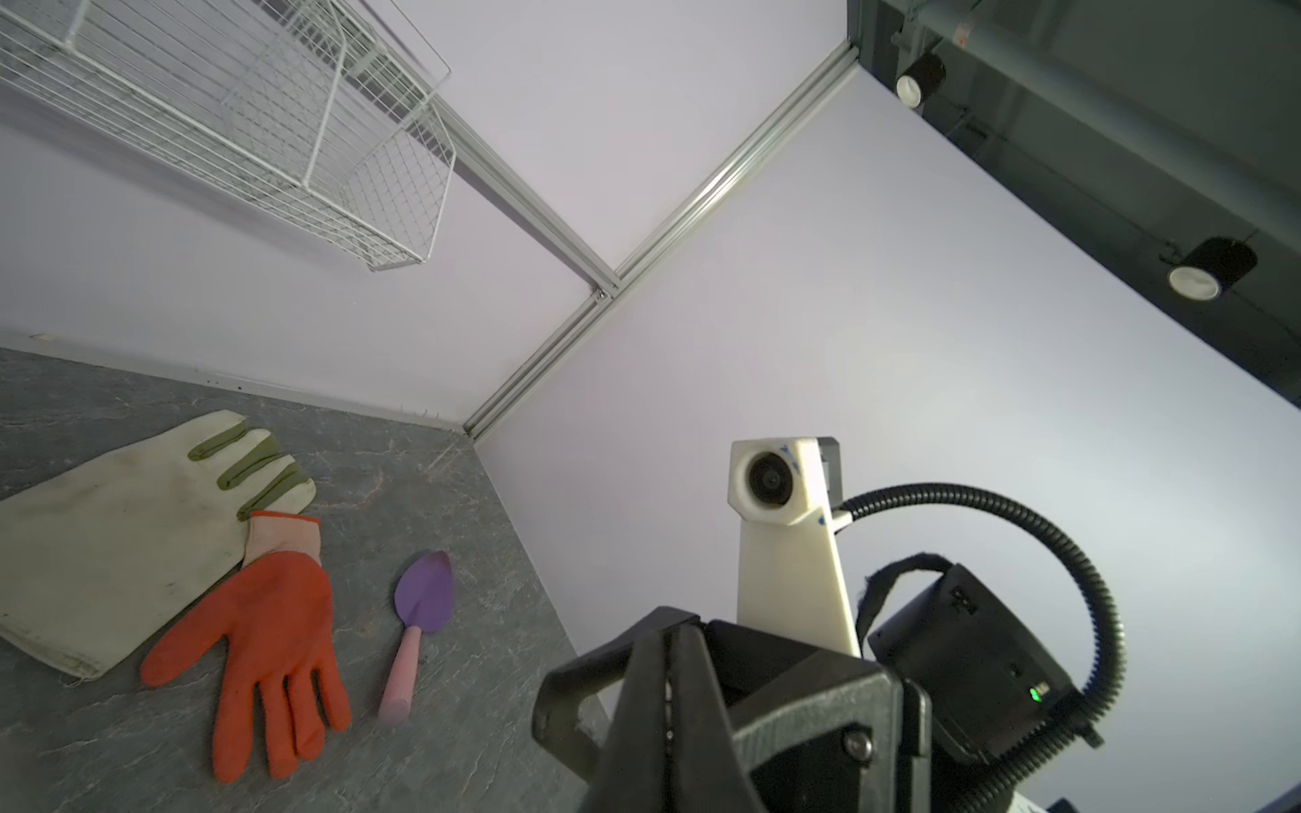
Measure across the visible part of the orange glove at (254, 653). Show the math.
Actual size ≈ 14.9 cm
Edges: (210, 594), (323, 744)
Size in the image = √((323 − 210)² + (744 − 594)²) = 188 px
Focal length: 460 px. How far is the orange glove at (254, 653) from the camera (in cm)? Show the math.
Distance = focal length × actual size / size in the image = 460 × 14.9 / 188 = 36.5 cm
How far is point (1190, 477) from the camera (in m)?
0.56
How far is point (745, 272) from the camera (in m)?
0.80
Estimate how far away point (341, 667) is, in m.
0.43
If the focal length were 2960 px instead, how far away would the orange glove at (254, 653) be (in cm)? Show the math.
Distance = focal length × actual size / size in the image = 2960 × 14.9 / 188 = 234.6 cm
